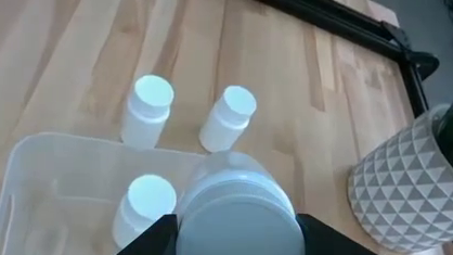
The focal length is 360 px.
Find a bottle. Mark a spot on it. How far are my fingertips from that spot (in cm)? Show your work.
Where the fingertips would meet: pixel (244, 234), depth ≈ 10.9 cm
Bottle: pixel (151, 99), depth ≈ 30.4 cm
Forward = object depth - fingertip depth = 30.4 - 10.9 = 19.5 cm
Right of the fingertips ≈ -6.1 cm
Down from the fingertips ≈ -8.2 cm
Total distance = √(forward² + right² + down²) = √(19.5² + (-6.1)² + (-8.2)²) = 22.0 cm
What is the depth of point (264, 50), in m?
0.521
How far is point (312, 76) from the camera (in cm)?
53.4
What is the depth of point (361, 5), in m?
0.695
